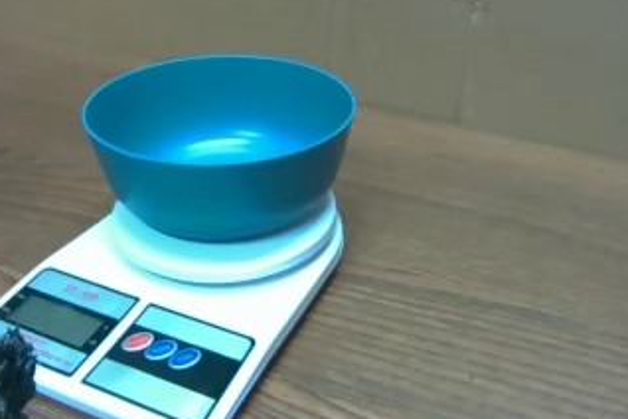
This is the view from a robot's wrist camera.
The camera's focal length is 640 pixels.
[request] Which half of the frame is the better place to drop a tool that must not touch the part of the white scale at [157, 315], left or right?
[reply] right
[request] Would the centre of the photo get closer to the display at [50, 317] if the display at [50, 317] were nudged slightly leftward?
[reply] no
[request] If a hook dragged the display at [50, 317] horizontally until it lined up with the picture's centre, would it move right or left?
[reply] right
